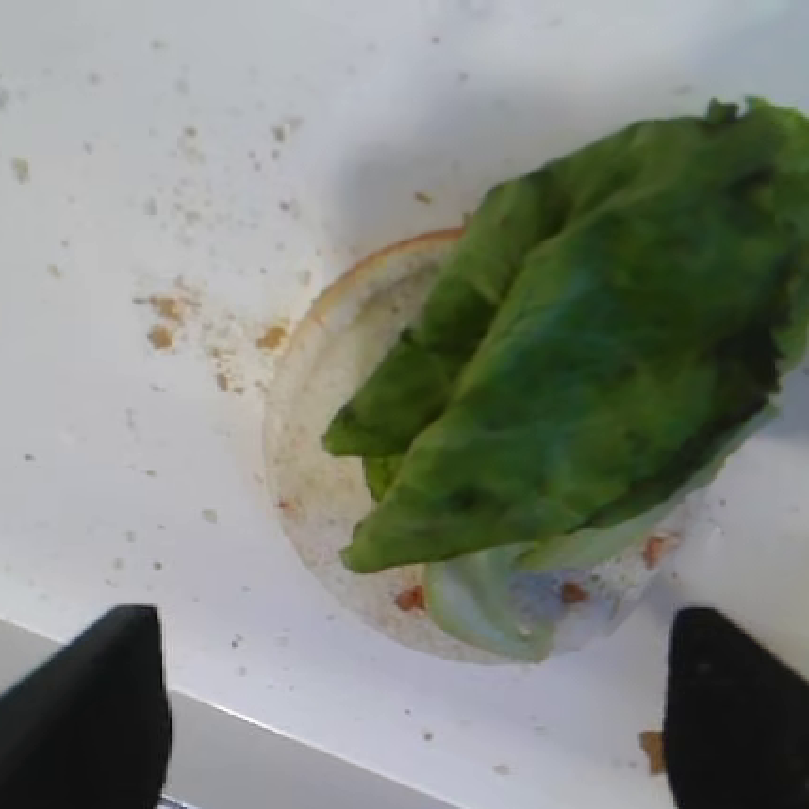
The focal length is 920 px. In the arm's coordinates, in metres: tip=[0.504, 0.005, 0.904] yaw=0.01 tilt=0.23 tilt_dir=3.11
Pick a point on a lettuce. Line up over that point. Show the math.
Lettuce: at (602, 361)
Where the gripper would land: (462, 555)
Gap right in the picture ≈ 0.019 m
Gap up in the picture ≈ 0.031 m
Picture right, in the arm's axes = (cos(yaw), sin(yaw)) = (cos(0.01), sin(0.01)) = (1.000, 0.010)
Picture up, in the arm's axes = (-sin(yaw), cos(yaw)) = (-0.010, 1.000)
Move = gap right × picture right + gap up × picture up = 0.019 × (1.000, 0.010) + 0.031 × (-0.010, 1.000) = (0.019, 0.031) m
Goal = tip + move = (0.504, 0.005) + (0.019, 0.031) = (0.523, 0.036) m
Length of the move = √(0.019² + 0.031²) = 0.036 m
Lined up already (within 0.02 m)? 0.036 ≥ 0.02, so no
